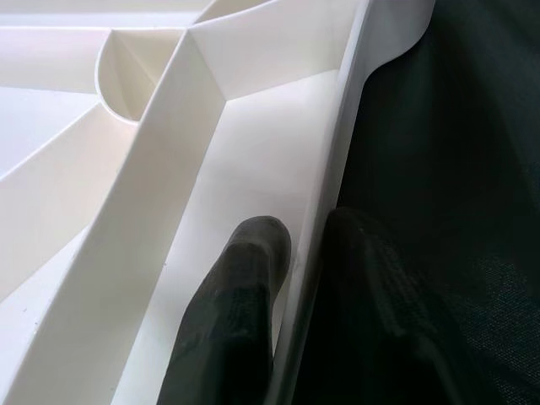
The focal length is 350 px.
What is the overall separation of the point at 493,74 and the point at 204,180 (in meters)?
0.112

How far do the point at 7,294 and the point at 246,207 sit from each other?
104 millimetres

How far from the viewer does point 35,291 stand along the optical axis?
135 millimetres

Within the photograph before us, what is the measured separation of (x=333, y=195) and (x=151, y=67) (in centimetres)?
9.6

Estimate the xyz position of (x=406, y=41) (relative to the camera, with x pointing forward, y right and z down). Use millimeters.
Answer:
(120, 47, -56)

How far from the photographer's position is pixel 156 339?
11.2cm

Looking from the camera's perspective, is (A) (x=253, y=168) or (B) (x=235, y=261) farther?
(A) (x=253, y=168)

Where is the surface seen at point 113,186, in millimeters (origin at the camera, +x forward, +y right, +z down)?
(101, -47, -5)

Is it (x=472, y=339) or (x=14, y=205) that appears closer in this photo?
(x=472, y=339)

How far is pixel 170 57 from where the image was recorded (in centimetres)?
13.9

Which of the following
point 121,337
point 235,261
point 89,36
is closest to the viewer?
point 235,261

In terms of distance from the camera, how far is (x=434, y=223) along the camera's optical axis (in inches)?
3.92

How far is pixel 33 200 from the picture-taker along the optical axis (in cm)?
12.8

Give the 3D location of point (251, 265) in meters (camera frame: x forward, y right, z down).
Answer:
(0.068, -0.004, 0.013)

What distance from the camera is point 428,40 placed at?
0.432 feet

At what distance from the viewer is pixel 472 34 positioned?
126 mm

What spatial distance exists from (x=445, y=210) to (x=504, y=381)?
0.147 ft

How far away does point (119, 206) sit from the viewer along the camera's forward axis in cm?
10.4

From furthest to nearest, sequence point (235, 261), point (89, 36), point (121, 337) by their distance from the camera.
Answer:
point (89, 36)
point (121, 337)
point (235, 261)

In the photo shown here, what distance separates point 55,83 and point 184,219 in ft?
0.377

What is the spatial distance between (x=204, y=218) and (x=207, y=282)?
0.064 m

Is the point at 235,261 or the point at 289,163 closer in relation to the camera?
the point at 235,261

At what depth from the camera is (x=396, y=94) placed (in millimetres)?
126
